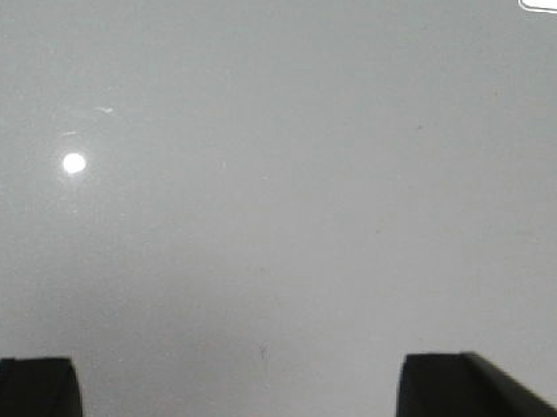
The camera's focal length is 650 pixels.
* **pixel column 76, row 104 depth from viewpoint:** 42.8 cm
* **pixel column 306, row 368 distance from viewpoint:** 36.9 cm
* **camera-nearest of pixel column 497, row 316 and pixel column 477, row 361:** pixel column 477, row 361
